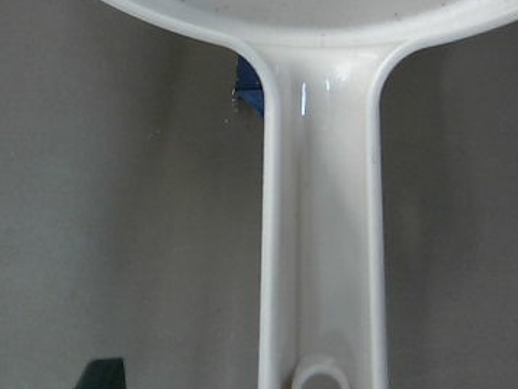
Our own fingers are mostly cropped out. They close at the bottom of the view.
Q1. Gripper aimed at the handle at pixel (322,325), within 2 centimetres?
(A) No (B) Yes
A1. B

